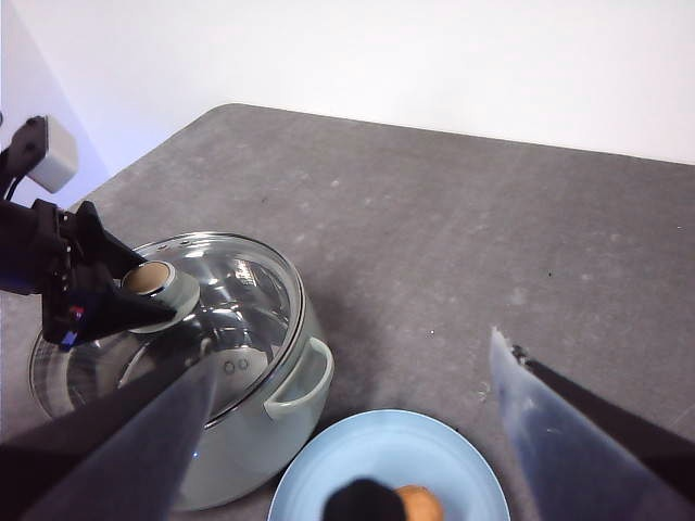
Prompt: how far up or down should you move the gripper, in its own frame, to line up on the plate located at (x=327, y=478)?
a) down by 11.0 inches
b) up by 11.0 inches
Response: a)

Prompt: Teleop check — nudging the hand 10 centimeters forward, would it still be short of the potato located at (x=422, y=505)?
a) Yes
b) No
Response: a)

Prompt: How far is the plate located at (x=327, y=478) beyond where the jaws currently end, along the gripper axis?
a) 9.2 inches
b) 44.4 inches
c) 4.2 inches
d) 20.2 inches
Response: a)

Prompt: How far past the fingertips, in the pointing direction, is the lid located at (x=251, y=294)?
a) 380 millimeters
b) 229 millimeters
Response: a)

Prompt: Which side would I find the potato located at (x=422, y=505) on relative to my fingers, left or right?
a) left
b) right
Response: b)

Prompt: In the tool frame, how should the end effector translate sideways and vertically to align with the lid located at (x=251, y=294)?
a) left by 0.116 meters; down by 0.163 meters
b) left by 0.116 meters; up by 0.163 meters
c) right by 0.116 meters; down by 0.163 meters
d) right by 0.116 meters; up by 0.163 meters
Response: a)

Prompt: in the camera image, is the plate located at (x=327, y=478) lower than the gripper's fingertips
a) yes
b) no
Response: a)

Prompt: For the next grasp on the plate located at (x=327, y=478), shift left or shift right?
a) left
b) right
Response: a)

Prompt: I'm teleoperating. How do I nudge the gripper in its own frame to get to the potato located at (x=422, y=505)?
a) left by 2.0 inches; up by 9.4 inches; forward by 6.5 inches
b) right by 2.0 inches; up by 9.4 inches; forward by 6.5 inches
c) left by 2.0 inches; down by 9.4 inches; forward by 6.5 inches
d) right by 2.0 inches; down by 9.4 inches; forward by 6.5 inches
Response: d)

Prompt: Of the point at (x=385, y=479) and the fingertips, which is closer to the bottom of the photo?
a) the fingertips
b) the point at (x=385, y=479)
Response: b)

